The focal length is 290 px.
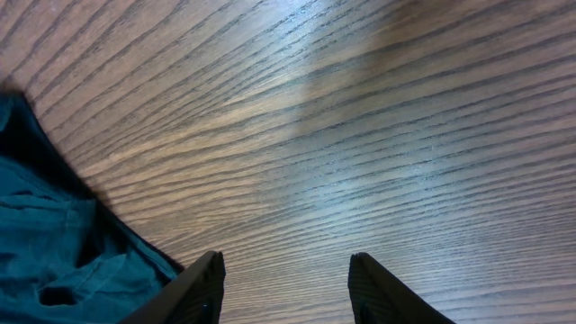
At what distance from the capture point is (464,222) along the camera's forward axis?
0.156 m

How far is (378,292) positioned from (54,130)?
21.4 cm

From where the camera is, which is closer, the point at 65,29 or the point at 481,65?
the point at 481,65

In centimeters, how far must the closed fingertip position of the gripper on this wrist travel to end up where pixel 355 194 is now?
7.9

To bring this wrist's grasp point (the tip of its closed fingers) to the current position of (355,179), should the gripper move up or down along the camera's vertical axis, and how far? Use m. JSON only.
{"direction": "up", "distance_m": 0.025}

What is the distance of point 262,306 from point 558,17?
249 millimetres

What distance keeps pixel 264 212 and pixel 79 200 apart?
0.444 ft

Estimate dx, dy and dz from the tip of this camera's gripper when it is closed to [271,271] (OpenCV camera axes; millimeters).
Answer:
(-10, 46, 119)

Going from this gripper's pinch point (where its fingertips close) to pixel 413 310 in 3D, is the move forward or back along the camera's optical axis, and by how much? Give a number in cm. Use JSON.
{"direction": "back", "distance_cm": 3.7}

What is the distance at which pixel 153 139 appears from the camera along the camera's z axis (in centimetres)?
17.3

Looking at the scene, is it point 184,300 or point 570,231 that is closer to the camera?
point 184,300

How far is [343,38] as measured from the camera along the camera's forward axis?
4.80 inches

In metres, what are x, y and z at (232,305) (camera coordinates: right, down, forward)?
(-0.045, 0.124, 0.250)

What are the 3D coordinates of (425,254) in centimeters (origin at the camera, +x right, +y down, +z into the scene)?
(8.4, 5.6, 17.4)

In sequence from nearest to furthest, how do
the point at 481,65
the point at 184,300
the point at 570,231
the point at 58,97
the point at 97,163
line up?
the point at 184,300
the point at 481,65
the point at 570,231
the point at 58,97
the point at 97,163

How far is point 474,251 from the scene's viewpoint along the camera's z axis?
0.165m

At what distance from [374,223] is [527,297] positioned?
0.343 ft

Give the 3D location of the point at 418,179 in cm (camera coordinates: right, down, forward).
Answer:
(6.8, 1.0, 14.9)

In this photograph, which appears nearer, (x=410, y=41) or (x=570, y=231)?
(x=410, y=41)

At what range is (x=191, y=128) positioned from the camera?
16.2 cm

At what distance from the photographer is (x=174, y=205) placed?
199mm

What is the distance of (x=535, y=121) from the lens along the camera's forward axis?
0.122m

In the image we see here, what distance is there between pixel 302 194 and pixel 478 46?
0.108 meters

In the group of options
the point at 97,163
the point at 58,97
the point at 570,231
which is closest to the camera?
the point at 570,231

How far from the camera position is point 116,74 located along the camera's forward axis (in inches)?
6.08

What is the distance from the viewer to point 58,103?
173 millimetres

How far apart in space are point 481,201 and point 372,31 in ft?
0.334
